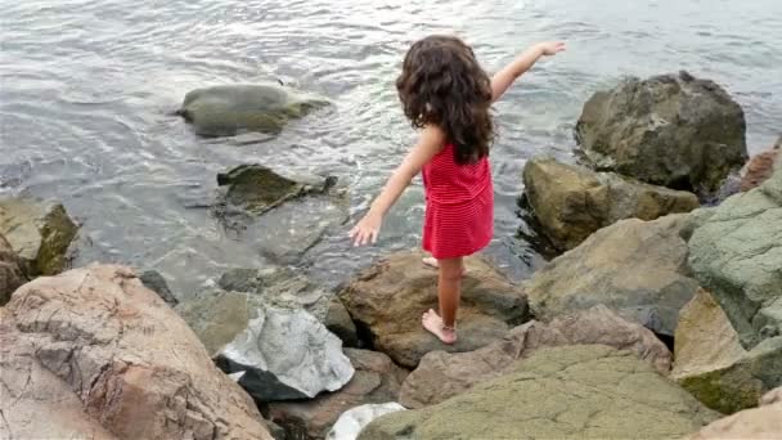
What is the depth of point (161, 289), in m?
6.04
